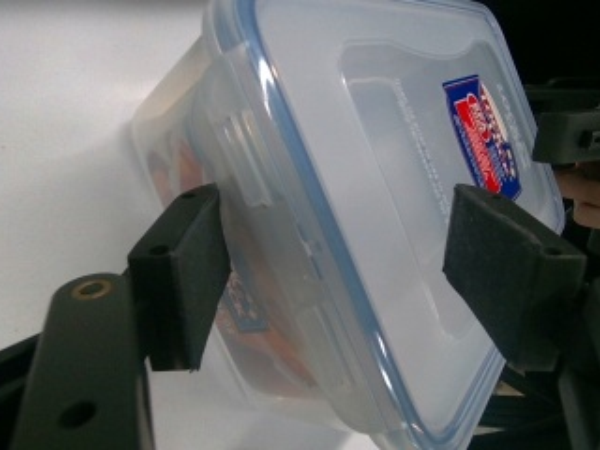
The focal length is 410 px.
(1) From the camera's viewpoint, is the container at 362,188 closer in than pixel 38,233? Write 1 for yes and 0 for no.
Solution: 1
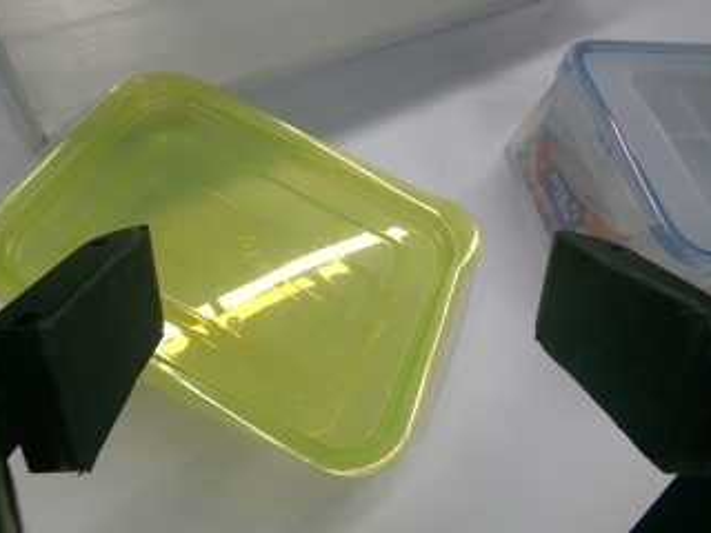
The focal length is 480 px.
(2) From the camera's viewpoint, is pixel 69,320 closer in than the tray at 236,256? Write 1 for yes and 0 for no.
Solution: 1
